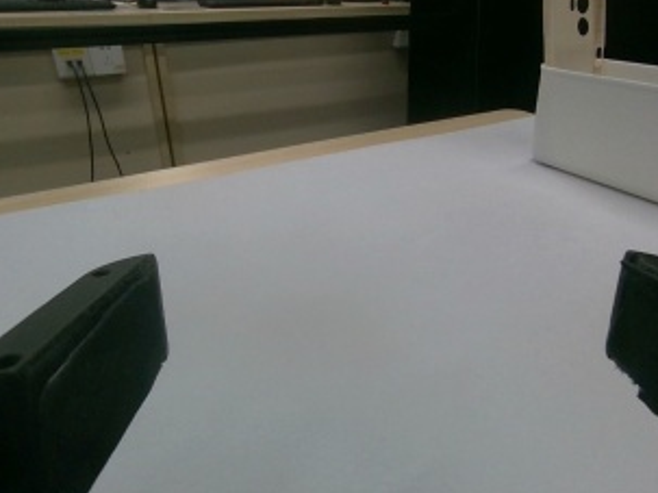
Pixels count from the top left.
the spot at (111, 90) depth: 53 inches
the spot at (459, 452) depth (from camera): 8 inches
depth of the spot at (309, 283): 12 inches
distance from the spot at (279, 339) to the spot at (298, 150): 14 inches
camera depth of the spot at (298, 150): 22 inches
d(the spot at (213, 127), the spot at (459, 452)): 60 inches
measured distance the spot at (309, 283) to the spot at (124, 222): 6 inches
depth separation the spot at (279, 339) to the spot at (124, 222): 4 inches
